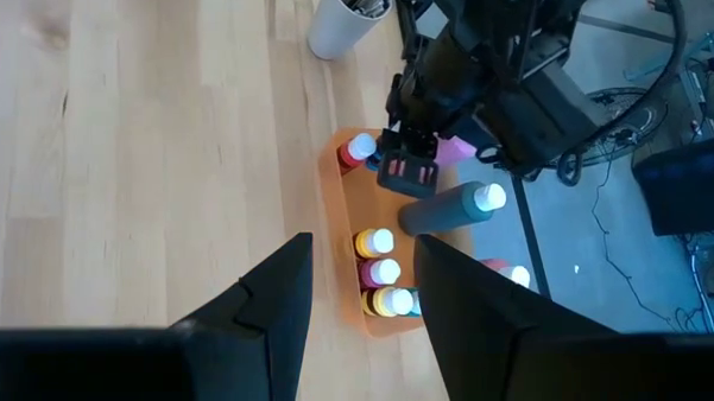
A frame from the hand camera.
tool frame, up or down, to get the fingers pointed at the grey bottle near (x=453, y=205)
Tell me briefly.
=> Move down.
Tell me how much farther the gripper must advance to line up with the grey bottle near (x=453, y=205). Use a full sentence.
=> The grey bottle near (x=453, y=205) lies ahead of the gripper tips, along the gripper axis, by 32.7 cm.
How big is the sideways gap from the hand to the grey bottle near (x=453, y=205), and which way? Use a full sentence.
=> The lateral offset of the grey bottle near (x=453, y=205) from the gripper fingertips is 13.4 cm to the right.
